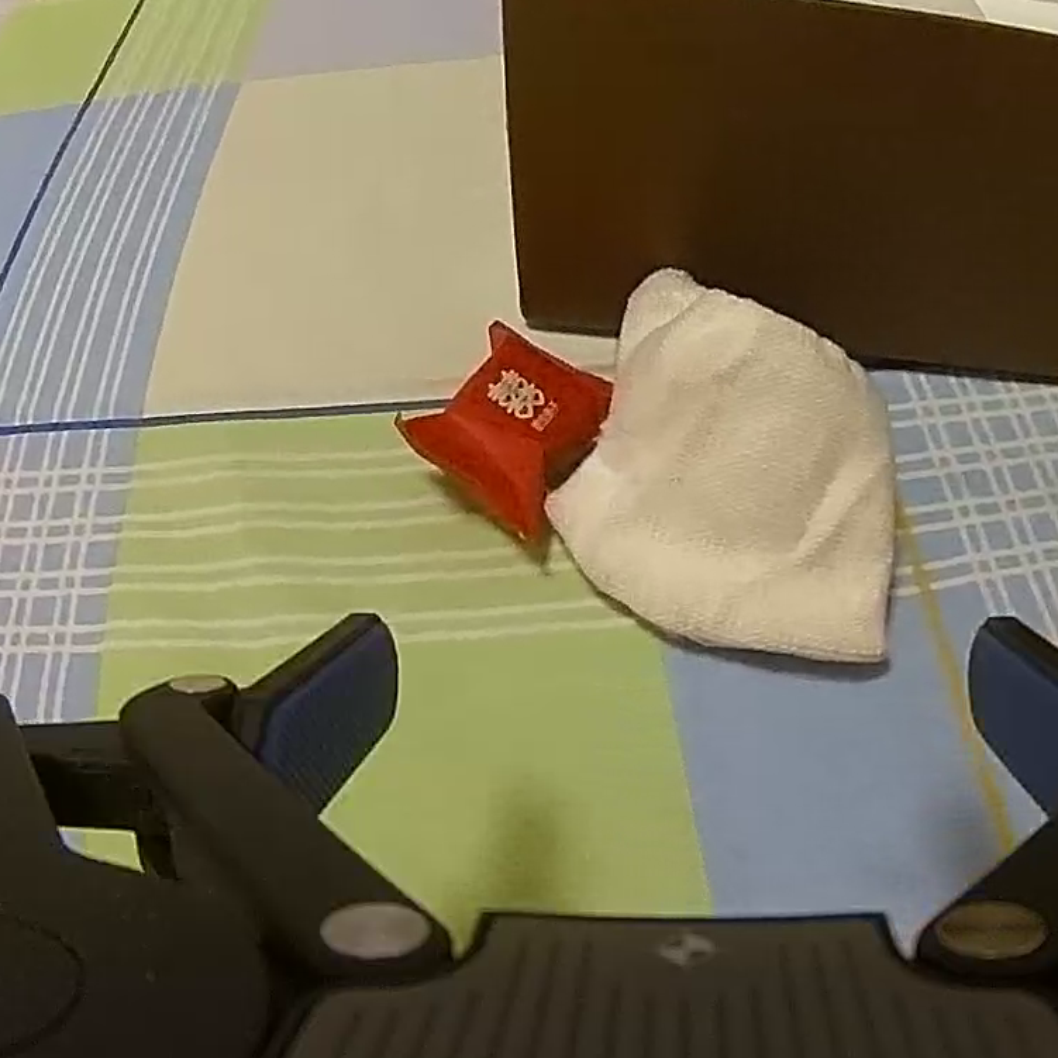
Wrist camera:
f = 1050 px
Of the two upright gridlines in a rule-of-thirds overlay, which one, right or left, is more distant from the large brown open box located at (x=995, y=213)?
Left.
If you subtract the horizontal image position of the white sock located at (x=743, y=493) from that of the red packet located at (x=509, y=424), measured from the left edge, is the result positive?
No.
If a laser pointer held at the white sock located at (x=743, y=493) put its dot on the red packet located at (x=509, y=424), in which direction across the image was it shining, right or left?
Left.
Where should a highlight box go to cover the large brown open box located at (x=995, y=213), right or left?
Right.
